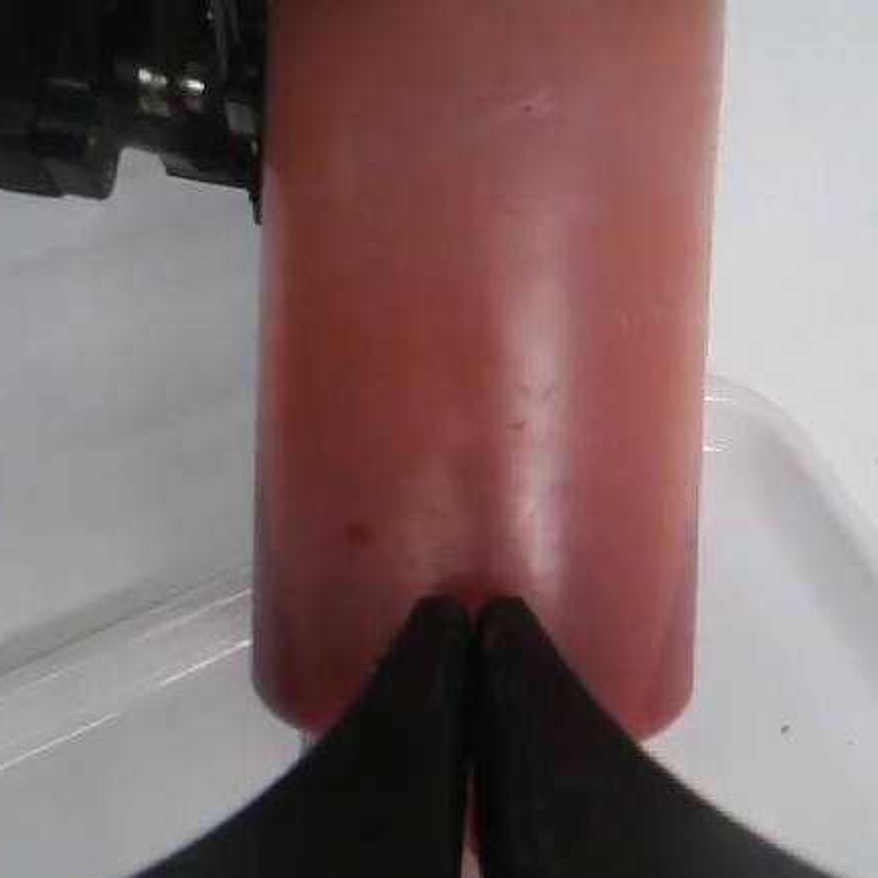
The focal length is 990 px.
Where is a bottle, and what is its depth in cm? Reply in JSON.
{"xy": [490, 166], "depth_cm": 11.9}
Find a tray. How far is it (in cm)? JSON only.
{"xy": [836, 727], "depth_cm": 23.1}
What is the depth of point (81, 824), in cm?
22.0
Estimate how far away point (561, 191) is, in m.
0.120
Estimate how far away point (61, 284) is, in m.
0.275
